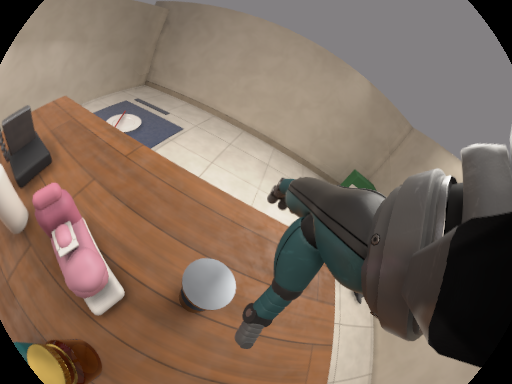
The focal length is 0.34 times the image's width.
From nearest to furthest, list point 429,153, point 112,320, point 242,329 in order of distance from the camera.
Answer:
point 242,329 < point 112,320 < point 429,153

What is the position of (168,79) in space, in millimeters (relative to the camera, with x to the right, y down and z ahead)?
(-1693, -2176, 2539)

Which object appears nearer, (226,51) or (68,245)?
(68,245)

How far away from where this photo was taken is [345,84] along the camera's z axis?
2.028m

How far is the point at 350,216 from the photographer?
0.061 m

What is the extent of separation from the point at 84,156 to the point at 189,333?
1.990 ft

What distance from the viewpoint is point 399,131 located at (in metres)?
2.134

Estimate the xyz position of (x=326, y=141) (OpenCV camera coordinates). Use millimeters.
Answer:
(1194, -855, 2670)

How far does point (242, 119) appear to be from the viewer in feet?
9.175

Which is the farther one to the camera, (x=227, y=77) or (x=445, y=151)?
(x=227, y=77)

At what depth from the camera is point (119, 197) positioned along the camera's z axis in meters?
0.365

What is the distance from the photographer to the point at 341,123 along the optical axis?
7.929ft

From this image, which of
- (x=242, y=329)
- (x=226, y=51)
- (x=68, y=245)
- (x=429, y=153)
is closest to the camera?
(x=242, y=329)

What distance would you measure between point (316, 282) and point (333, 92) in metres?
2.676

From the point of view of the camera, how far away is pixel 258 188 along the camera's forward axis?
6.437 ft

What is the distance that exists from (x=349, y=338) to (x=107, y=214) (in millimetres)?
1997

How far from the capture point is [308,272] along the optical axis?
8.5cm

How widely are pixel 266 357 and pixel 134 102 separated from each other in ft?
10.583

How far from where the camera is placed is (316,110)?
94.93 inches

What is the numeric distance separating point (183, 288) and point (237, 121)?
9.667 ft

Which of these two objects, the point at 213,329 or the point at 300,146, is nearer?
the point at 213,329

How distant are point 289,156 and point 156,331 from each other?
2.999 meters

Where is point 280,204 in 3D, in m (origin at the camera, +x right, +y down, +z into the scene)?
(0.032, 0.016, 0.224)
